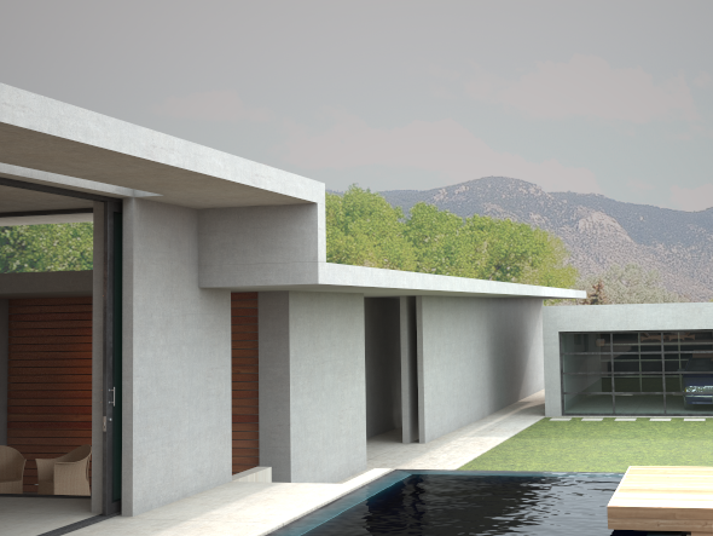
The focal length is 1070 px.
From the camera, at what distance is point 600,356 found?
26.7 meters

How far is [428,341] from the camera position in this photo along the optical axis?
22241 mm

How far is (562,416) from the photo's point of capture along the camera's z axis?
87.9 ft

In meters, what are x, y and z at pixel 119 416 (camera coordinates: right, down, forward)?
(-2.46, 1.54, 11.42)

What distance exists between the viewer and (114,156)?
850cm

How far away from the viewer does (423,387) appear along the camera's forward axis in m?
21.8

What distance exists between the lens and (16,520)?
36.3ft

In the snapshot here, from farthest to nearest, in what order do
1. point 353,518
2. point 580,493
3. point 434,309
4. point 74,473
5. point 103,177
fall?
point 434,309, point 74,473, point 580,493, point 353,518, point 103,177

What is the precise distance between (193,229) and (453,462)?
317 inches

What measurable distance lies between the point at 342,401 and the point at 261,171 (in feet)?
23.6

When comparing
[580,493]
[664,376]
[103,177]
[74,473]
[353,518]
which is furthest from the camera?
[664,376]

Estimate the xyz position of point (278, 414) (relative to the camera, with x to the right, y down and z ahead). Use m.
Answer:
(-1.08, 2.05, 15.23)

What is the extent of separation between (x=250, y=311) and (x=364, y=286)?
2605mm

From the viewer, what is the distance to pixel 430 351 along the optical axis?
22394 millimetres

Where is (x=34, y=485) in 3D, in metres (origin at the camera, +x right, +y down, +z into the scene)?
(-4.87, 3.29, 16.83)

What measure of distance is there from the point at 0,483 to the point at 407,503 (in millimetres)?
6255

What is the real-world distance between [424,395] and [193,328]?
10.0 metres

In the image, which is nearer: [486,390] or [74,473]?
[74,473]

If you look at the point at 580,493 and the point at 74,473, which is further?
the point at 74,473

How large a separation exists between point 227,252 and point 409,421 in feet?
33.8

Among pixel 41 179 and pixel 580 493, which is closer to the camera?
pixel 41 179

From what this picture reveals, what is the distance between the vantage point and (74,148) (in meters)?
8.05

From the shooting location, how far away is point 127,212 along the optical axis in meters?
11.4
